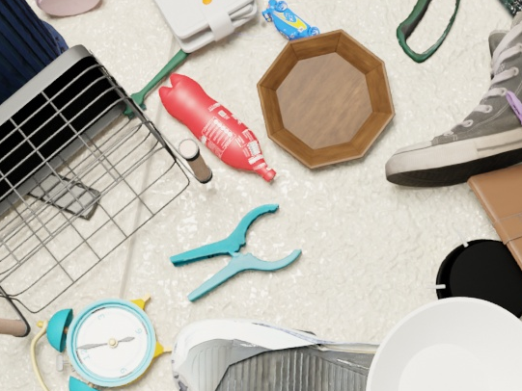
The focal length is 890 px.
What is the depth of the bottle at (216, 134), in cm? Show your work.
Endpoints: (168, 83), (273, 179)
Actual span ≈ 13.9 cm
Span in the image = √((273 - 168)² + (179 - 83)²) = 142 px
Distance from the camera = focal length × actual span / span in the image = 890 × 13.9 / 142 = 87.1 cm
